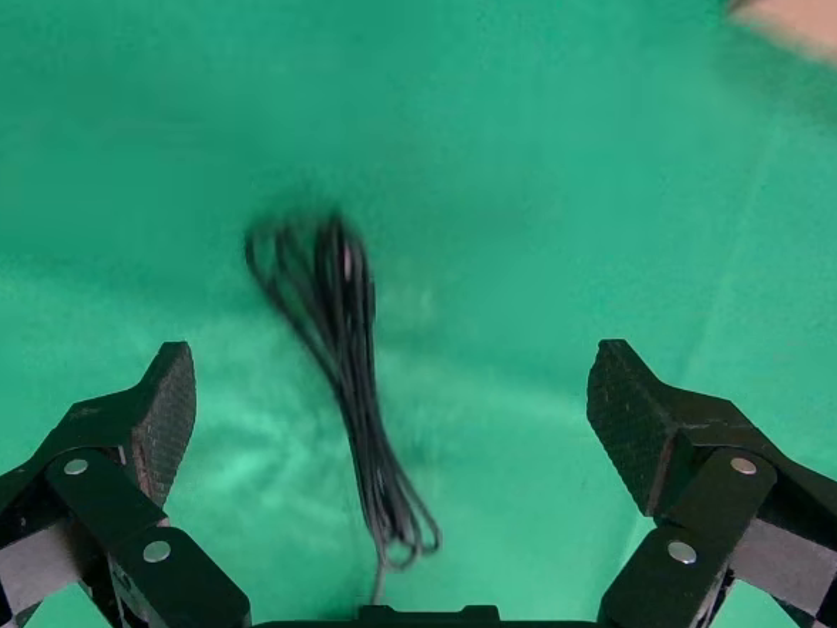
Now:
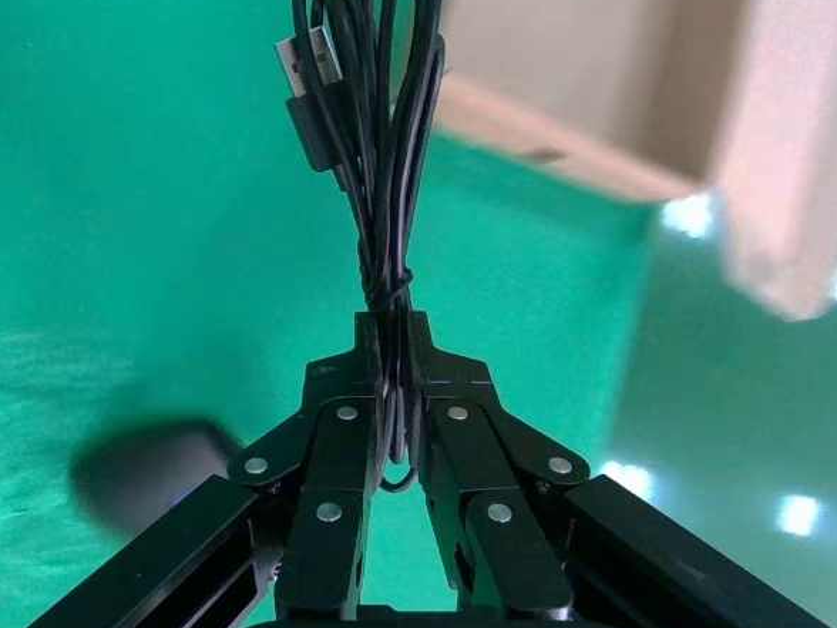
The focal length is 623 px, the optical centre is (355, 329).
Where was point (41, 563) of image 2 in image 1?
[333, 509]
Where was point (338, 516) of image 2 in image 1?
on the gripper
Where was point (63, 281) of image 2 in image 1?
[375, 201]
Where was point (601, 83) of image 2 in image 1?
out of view
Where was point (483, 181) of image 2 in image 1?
[821, 97]
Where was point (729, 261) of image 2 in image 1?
out of view
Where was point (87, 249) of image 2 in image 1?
[402, 166]
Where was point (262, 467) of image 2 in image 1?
on the gripper
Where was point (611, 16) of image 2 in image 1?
out of view
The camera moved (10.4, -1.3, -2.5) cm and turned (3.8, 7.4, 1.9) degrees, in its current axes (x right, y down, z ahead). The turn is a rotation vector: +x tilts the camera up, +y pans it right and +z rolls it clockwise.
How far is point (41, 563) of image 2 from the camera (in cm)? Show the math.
Match in image 1: (333, 509)
Lens distortion: small
With the camera's turn undone = (333, 509) rotated by (-3.8, -7.4, -1.9) degrees = (257, 559)
Parallax in x = 257 − 41 = 216 px
Pixels from centre = 257 − 355 = -98 px
Depth = (focal length × move right − pixels from centre × move ahead) ÷ parallax = (623 × 10.4 − (-98) × (-2.5)) ÷ 216 = (6479.2 − 245) ÷ 216 = 6234.2 ÷ 216 = 28.9 cm
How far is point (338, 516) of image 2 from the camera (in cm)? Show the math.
Match in image 1: it moves with the camera, so can't triangulate
Depth ≈ 8.9 cm
